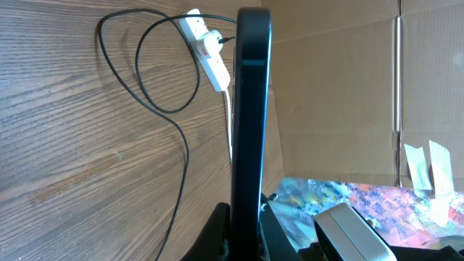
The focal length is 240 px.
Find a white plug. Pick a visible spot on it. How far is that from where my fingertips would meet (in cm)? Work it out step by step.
Where the fingertips would meet: at (230, 214), depth ~ 9.5 cm
White plug: at (204, 39), depth ~ 51.8 cm
Forward = object depth - fingertip depth = 51.8 - 9.5 = 42.3 cm
Right of the fingertips ~ -6.2 cm
Down from the fingertips ~ -23.5 cm
Straight-line distance = sqrt(forward**2 + right**2 + down**2) = sqrt(42.3**2 + (-6.2)**2 + (-23.5)**2) = 48.8 cm
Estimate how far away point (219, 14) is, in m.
0.660
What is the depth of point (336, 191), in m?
1.020
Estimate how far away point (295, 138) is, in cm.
102.1
